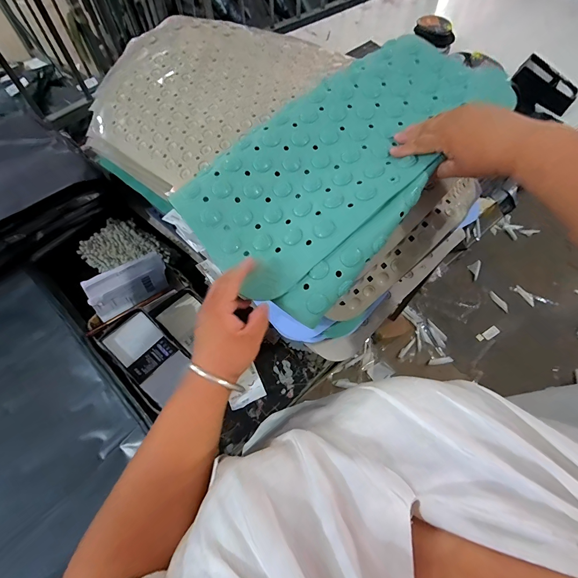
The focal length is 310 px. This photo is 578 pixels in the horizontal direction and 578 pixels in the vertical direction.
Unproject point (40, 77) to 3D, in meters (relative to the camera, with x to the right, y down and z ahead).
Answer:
(-1.405, -1.199, 1.776)

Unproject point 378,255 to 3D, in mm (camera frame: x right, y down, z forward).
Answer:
(141, -53, 493)

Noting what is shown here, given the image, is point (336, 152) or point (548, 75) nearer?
point (336, 152)

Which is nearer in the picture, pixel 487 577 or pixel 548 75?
pixel 487 577

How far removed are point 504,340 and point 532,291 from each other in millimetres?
330

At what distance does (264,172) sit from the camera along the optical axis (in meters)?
0.463

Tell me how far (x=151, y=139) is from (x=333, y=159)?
37.7 centimetres

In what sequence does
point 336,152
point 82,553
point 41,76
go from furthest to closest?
point 41,76
point 336,152
point 82,553

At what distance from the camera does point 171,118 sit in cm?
61.0

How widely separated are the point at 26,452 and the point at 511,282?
1.977m

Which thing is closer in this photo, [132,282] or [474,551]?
[474,551]

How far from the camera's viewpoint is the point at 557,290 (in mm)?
1551

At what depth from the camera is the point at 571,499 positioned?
15.9 cm

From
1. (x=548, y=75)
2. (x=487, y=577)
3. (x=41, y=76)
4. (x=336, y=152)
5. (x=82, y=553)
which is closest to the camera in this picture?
(x=487, y=577)

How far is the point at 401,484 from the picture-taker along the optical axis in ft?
0.625

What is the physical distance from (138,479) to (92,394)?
1.238 feet

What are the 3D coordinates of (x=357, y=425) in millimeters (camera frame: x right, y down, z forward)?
(55, 110, 254)

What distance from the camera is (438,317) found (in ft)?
5.095

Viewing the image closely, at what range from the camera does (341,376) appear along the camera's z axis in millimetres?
1418

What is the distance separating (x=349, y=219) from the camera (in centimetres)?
40.2

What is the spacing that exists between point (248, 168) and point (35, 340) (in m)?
0.585

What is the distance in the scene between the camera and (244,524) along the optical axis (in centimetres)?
19.4

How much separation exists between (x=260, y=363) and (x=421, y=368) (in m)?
1.028
